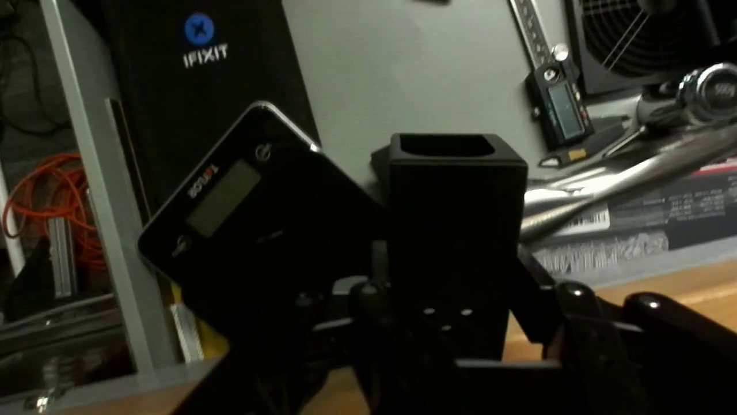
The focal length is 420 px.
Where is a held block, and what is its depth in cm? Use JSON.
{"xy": [455, 230], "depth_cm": 14.1}
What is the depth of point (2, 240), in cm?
117.5
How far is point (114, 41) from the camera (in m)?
0.310
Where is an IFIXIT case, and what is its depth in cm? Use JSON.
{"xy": [219, 86], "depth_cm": 31.2}
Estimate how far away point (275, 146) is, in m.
0.306
